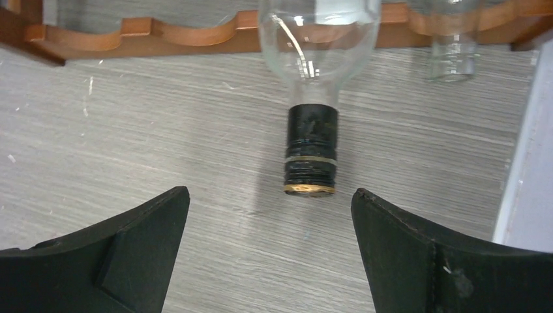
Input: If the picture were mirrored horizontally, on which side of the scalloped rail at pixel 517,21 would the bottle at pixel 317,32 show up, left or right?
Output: Right.
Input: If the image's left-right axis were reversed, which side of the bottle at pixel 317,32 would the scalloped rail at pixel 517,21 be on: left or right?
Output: Left.
